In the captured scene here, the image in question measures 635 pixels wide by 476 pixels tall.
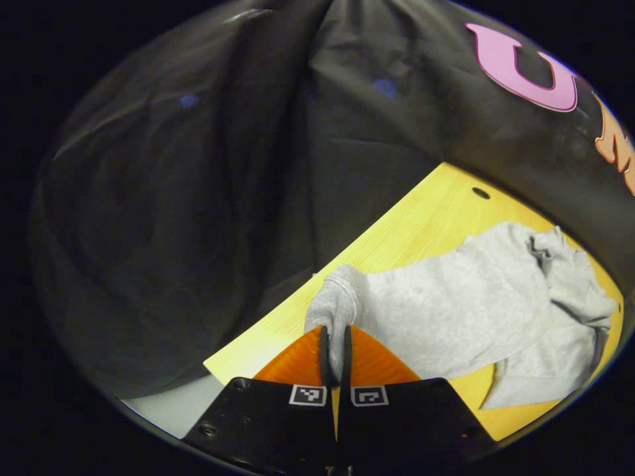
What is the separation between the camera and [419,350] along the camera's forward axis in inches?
5.76

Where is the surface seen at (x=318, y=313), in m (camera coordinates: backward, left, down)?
(-0.150, 0.000, 0.065)

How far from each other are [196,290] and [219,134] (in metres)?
0.42

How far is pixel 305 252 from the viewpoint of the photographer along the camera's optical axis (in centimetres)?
87.5

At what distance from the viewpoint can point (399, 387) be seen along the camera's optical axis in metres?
0.06

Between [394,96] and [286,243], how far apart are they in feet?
2.12

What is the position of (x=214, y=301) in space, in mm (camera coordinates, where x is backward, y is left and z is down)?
(-556, 312, 211)

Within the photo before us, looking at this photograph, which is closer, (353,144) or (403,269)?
(403,269)

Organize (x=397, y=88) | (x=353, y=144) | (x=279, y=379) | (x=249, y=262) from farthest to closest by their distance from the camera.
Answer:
(x=249, y=262) → (x=353, y=144) → (x=397, y=88) → (x=279, y=379)

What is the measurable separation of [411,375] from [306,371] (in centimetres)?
4.9

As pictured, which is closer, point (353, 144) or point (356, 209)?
point (353, 144)

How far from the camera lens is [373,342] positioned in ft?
0.35

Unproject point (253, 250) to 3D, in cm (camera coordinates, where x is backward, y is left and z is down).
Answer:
(-62.3, 19.7, 4.2)

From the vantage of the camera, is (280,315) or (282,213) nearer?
(280,315)

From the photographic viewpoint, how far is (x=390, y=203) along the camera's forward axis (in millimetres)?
637

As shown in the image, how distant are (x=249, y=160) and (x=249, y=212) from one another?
0.16m

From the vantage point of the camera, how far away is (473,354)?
129mm

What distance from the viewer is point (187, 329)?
18.97 inches

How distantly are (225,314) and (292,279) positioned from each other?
0.35 metres

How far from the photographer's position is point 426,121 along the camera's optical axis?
0.42 metres

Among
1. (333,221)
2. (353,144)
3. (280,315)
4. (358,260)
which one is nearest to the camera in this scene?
(280,315)

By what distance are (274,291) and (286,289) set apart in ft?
0.17

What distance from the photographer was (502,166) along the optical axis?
37.3cm
